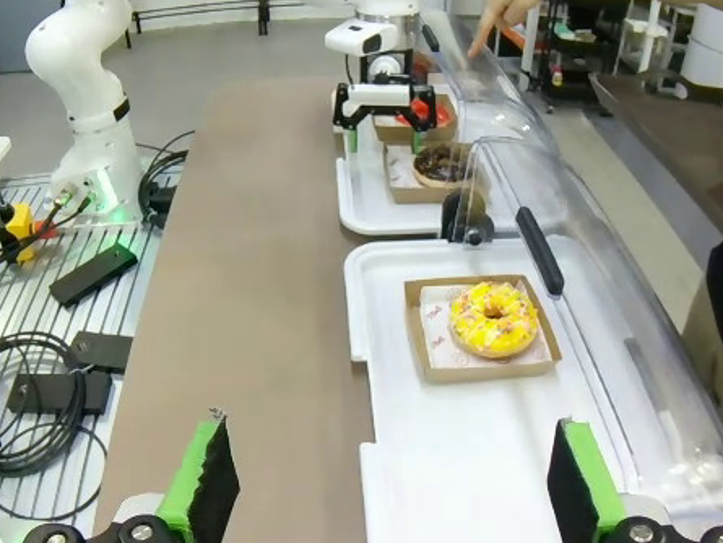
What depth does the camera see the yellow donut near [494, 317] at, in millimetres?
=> 607 millimetres
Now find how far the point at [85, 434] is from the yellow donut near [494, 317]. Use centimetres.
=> 53.0 centimetres
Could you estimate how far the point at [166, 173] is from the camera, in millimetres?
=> 1106 millimetres
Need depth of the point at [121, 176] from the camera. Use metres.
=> 1.018 metres
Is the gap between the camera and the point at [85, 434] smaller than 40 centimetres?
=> No
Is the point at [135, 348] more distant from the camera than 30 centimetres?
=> Yes
